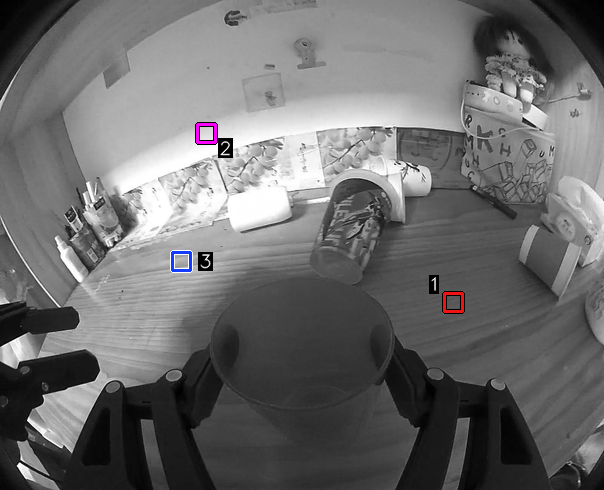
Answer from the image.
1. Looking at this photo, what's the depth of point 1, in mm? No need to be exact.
201 millimeters.
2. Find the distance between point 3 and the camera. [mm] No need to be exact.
334 millimeters.
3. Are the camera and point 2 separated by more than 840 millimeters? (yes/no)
No.
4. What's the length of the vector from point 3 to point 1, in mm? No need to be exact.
376 millimeters.
